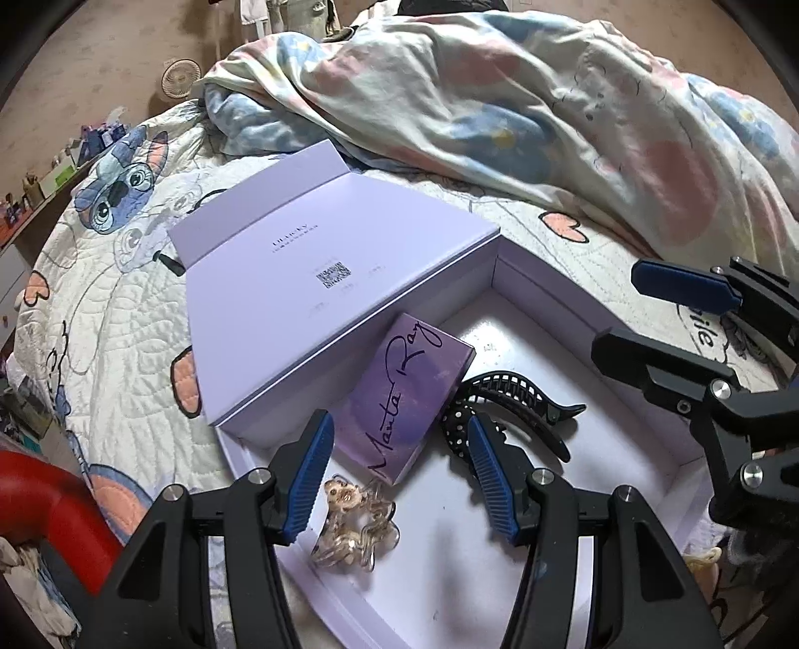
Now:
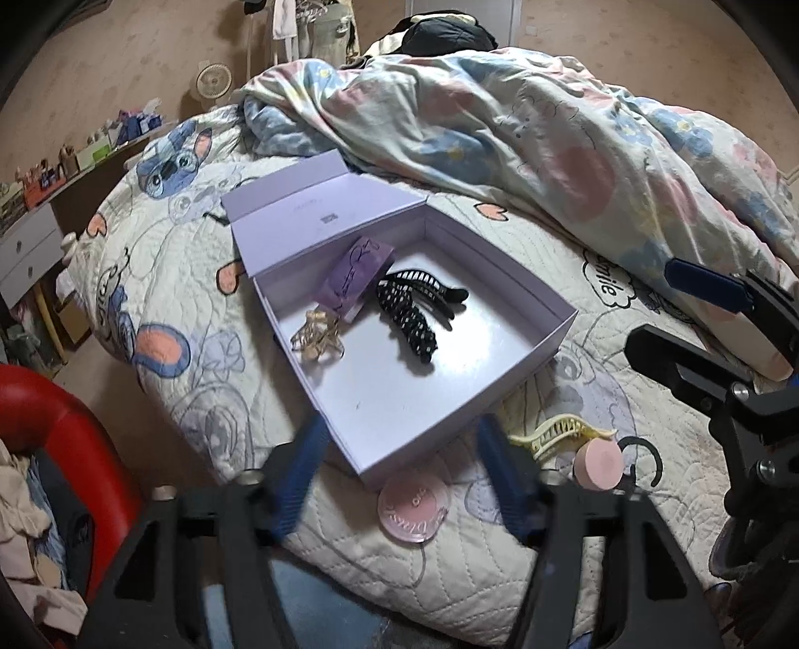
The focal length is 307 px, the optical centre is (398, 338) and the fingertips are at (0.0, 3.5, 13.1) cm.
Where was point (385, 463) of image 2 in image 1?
out of view
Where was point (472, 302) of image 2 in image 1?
[584, 413]
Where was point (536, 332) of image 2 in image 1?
[667, 457]
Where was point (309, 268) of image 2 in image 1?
[311, 385]
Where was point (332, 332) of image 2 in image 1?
[377, 523]
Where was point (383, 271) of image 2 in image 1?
[454, 390]
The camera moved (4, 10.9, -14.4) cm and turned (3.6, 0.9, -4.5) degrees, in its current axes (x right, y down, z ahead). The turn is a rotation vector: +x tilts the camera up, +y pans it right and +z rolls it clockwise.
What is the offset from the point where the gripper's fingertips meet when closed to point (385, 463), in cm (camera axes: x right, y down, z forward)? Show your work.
In image 1: out of view, so can't triangulate
Depth by eye ≈ 18.0 cm
Right of the camera ≈ -0.8 cm
Down from the camera ≈ 7.8 cm
Offset = (right, down, depth) - fingertips = (-0.8, 7.8, 18.0) - (0.0, 3.5, 13.1) = (-0.8, 4.3, 4.9) cm
Would closing now pinch that exact spot? no
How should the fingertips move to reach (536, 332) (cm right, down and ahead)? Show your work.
In image 1: (667, 457)
Lens distortion: too large to triangulate
Depth by eye ≈ 28.9 cm
Right of the camera ≈ 13.9 cm
Down from the camera ≈ -0.6 cm
Offset = (right, down, depth) - fingertips = (13.9, -0.6, 28.9) - (0.0, 3.5, 13.1) = (13.9, -4.1, 15.8) cm
Would closing now pinch that exact spot? no
